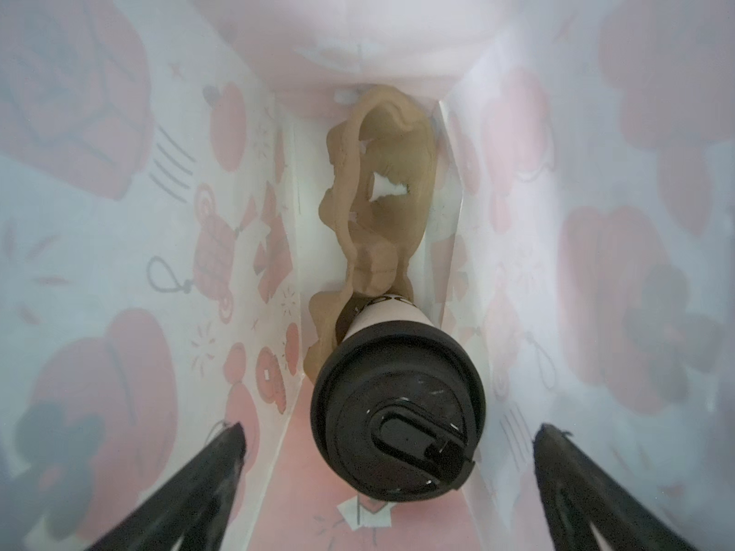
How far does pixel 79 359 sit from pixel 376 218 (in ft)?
0.63

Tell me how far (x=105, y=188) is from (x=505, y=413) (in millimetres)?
164

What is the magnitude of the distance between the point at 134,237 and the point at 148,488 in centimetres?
7.0

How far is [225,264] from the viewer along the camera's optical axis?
0.498ft

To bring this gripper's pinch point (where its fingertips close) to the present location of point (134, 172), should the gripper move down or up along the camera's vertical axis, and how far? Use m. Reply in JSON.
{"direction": "up", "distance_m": 0.075}

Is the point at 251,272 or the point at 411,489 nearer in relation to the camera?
the point at 411,489

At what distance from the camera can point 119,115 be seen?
8.4cm

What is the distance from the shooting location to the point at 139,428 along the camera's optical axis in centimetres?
9.5

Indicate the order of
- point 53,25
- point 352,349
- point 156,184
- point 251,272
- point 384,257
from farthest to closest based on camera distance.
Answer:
point 384,257, point 251,272, point 352,349, point 156,184, point 53,25

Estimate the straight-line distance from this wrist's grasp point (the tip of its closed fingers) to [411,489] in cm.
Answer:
7.8

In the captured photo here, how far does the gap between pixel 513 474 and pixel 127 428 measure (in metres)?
0.14

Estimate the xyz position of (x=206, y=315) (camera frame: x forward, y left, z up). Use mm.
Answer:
(134, 66, -15)

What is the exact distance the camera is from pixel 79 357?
7.6cm

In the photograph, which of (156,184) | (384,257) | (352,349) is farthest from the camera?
(384,257)

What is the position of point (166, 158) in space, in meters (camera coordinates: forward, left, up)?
(0.104, 0.065, 0.036)

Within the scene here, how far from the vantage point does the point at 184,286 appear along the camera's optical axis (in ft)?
0.39

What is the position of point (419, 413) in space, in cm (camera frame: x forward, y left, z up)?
(14.2, -2.5, -5.9)

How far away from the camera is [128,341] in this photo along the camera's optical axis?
0.09m

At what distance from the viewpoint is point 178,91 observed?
10.6 centimetres

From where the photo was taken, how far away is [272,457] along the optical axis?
0.19m

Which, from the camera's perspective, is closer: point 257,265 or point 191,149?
point 191,149

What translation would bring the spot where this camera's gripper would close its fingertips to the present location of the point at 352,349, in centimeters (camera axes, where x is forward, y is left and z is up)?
(5.5, 1.2, 1.4)

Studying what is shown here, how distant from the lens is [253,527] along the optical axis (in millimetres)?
159

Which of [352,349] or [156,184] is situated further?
[352,349]

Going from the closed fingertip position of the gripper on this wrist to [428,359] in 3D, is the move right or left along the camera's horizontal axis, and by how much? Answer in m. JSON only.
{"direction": "right", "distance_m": 0.024}

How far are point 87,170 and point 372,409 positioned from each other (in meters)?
0.13

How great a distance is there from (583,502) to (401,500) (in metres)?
0.10
